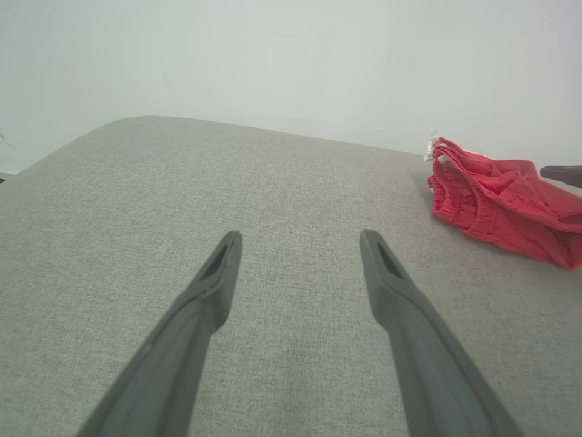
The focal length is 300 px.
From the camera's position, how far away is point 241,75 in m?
0.622

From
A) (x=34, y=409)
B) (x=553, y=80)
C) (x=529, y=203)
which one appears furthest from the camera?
(x=553, y=80)

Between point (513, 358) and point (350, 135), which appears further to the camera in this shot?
point (350, 135)

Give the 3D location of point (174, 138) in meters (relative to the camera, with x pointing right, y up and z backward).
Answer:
(-0.163, 0.112, -0.421)

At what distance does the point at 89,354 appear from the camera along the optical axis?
0.181 metres

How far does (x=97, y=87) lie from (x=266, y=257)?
655 millimetres

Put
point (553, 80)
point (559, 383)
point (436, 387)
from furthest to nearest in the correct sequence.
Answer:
point (553, 80) → point (559, 383) → point (436, 387)

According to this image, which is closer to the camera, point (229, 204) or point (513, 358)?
point (513, 358)

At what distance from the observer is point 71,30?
23.23 inches

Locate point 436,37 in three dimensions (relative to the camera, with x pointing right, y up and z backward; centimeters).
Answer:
(27.5, 34.1, -55.0)

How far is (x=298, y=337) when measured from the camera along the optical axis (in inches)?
7.87

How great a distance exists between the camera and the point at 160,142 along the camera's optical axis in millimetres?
406

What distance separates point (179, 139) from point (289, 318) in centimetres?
31.8

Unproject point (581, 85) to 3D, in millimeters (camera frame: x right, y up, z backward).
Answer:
(585, 268, -559)

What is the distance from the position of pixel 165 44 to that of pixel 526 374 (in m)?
0.741

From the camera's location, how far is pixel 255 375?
181 mm

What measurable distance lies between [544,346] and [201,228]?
0.296 meters

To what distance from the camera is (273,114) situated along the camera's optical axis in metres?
0.660

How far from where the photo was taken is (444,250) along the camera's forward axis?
275 mm

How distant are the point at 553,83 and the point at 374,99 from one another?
1.169 feet

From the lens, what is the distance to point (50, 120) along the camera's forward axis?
701 mm

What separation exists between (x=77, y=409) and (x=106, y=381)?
0.062 feet

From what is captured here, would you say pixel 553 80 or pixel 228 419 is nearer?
pixel 228 419
